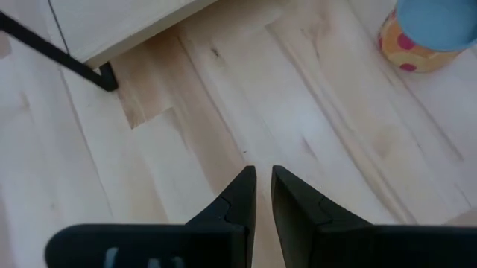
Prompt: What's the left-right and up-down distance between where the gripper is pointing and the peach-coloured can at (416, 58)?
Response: 12.4 cm right, 4.6 cm up

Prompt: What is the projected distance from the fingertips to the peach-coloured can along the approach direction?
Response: 9.8 cm

